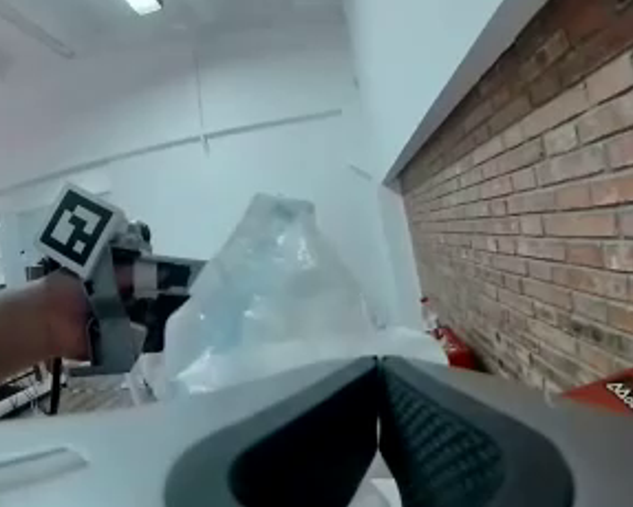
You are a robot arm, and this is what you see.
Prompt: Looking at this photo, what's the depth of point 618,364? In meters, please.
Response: Roughly 0.469 metres

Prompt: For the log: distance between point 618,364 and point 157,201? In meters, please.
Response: Roughly 3.253 metres

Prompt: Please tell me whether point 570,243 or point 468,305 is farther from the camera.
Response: Point 468,305

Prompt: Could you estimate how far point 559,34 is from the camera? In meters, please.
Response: Roughly 0.417 metres

